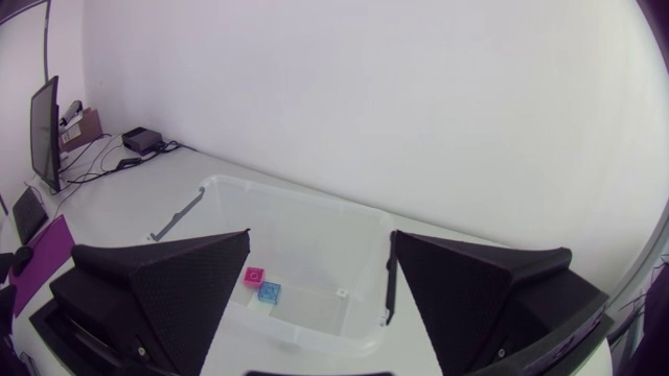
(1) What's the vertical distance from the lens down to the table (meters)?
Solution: 0.369 metres.
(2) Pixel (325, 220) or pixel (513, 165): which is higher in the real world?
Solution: Pixel (513, 165).
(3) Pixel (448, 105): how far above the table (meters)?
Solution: 0.287 metres.
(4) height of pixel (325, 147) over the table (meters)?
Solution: 0.124 metres.
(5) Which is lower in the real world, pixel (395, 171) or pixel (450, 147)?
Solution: Pixel (395, 171).
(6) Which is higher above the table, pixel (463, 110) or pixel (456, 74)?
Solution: Pixel (456, 74).
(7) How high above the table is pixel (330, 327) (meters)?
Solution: 0.000 metres.
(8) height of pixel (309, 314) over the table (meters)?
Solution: 0.000 metres.
